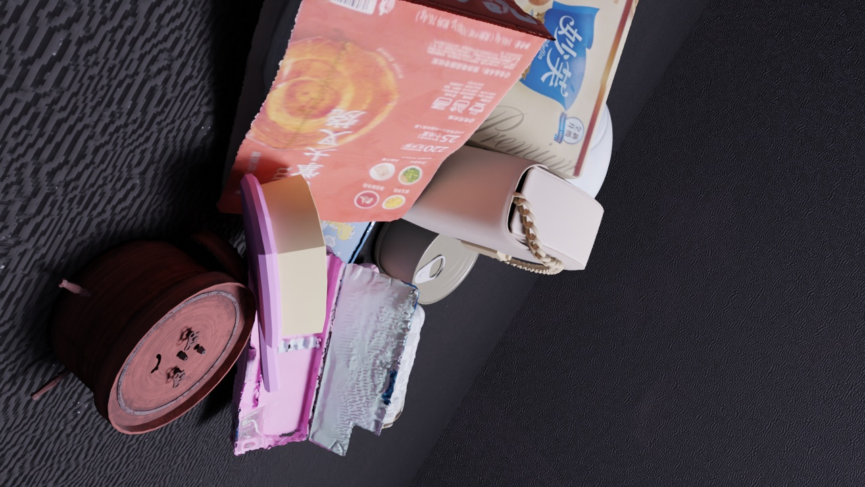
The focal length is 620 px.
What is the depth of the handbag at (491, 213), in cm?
61.1
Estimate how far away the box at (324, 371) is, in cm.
60.8
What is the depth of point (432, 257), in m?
0.76
